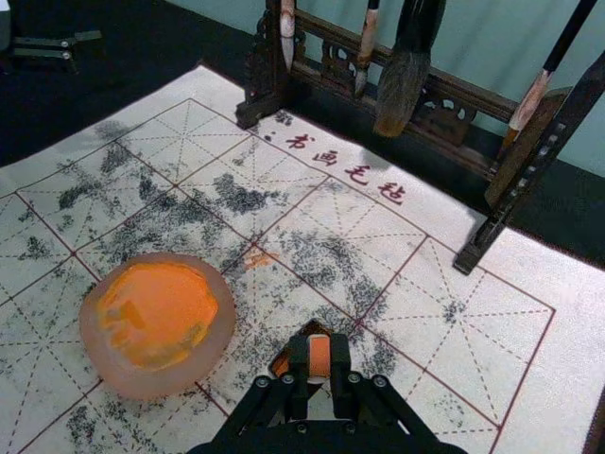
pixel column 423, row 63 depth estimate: 24.0 cm.
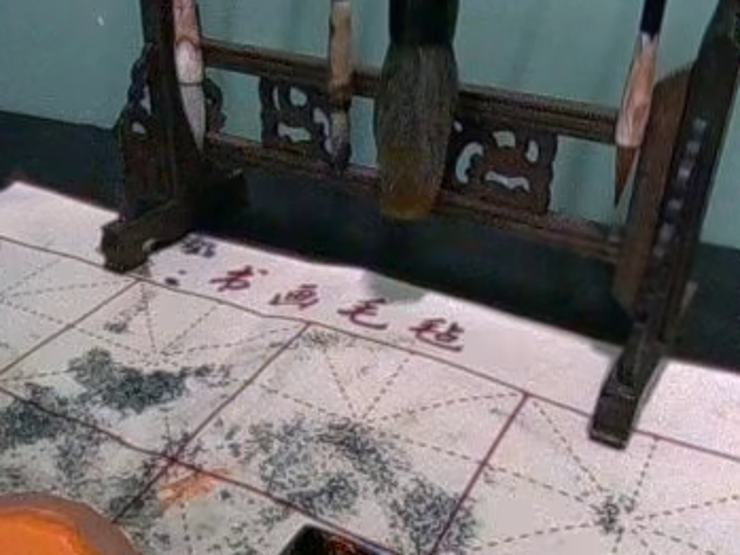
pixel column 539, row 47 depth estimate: 44.1 cm.
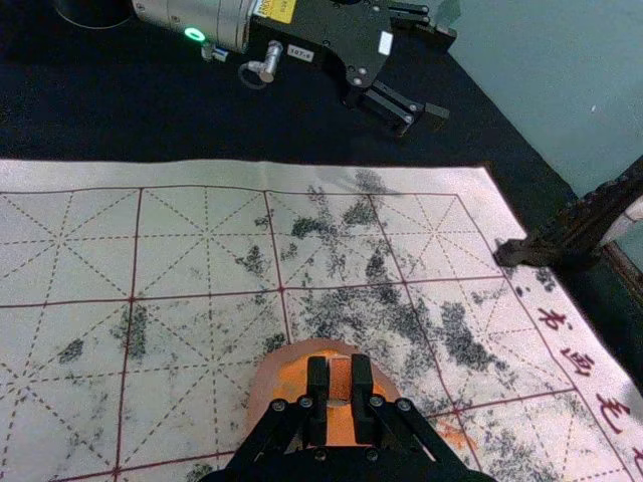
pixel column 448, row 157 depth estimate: 43.7 cm.
